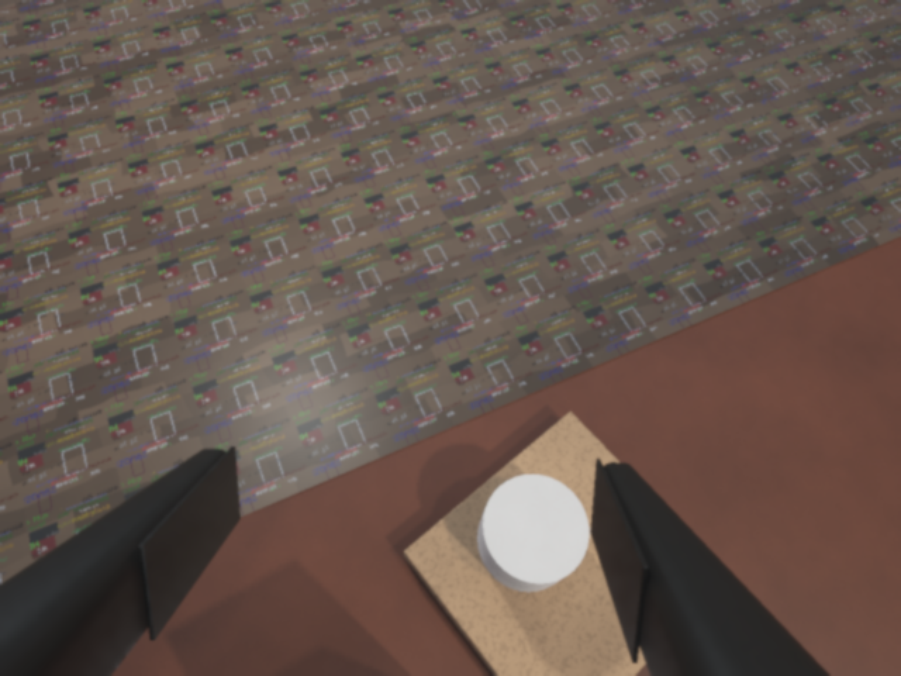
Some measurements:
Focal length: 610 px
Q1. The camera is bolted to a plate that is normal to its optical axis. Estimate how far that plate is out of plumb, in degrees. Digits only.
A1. 61

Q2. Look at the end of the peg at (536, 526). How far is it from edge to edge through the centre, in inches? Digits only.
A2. 1.8

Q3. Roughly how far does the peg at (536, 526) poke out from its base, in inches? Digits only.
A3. 1.2

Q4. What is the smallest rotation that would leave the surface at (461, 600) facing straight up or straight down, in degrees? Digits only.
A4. 0

